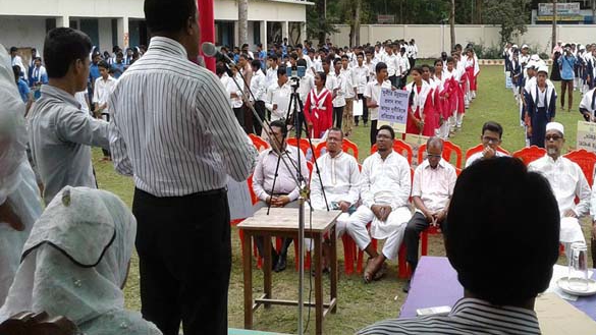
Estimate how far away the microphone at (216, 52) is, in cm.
297.7
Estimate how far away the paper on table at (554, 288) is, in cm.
359.1
